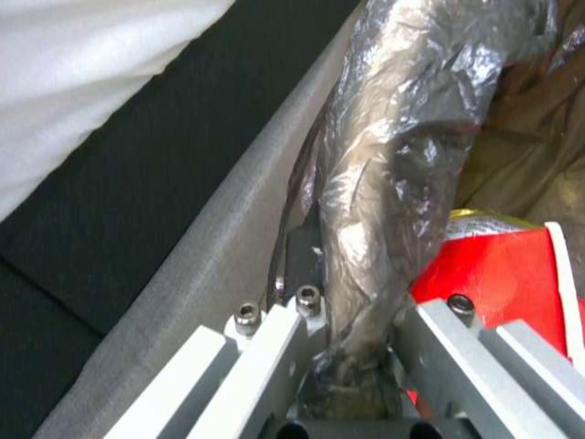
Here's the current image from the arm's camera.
From the lens, the spot at pixel (97,281) is about 25.1 cm away.
Between the spot at pixel (114,341) and the spot at pixel (97,281), the distance is 5.5 cm.
The camera is separated from the spot at pixel (213,36) by 27.7 cm.
The spot at pixel (188,307) lies at roughly 30.9 cm from the camera.
The spot at pixel (60,399) appears at a camera distance of 25.5 cm.
The camera sees the spot at pixel (99,358) at a depth of 27.2 cm.
